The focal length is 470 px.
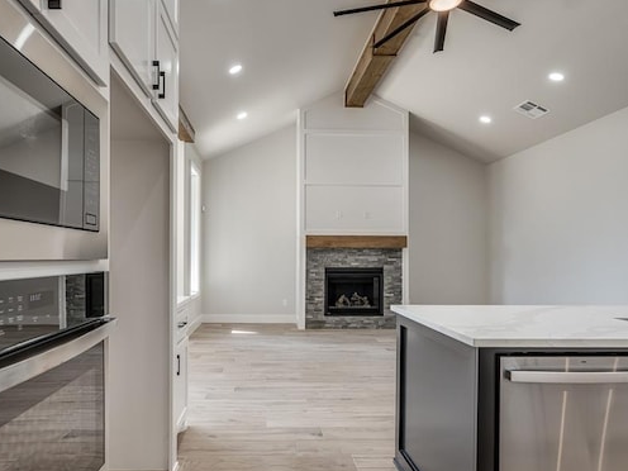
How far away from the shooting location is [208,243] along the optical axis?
7866 mm

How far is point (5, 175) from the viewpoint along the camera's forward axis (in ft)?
2.30

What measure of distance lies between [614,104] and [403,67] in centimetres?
241

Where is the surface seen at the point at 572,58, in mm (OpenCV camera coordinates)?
(2470, -1681, 4720)

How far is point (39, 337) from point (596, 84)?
5534mm

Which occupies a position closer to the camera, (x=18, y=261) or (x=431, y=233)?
(x=18, y=261)

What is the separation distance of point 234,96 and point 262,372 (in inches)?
128

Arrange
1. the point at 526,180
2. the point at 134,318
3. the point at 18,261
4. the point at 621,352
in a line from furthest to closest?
1. the point at 526,180
2. the point at 134,318
3. the point at 621,352
4. the point at 18,261

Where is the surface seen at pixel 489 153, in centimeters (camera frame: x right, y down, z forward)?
(283, -131, 785)

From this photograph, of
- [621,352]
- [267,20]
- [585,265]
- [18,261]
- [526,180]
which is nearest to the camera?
[18,261]

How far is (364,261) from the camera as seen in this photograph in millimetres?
7502

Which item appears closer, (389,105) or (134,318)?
(134,318)

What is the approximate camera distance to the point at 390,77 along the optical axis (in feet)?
22.0

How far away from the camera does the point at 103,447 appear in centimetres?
114

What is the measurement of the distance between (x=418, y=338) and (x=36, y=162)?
183 centimetres

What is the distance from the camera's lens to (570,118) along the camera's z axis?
5725mm

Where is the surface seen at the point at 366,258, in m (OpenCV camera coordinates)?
(0.83, 0.38, 7.52)

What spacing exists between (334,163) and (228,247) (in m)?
2.26

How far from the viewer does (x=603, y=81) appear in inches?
191

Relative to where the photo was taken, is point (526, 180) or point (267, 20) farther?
point (526, 180)

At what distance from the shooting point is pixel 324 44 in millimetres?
5425

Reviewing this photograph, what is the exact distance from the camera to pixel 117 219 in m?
2.29

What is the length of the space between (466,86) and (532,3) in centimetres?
188
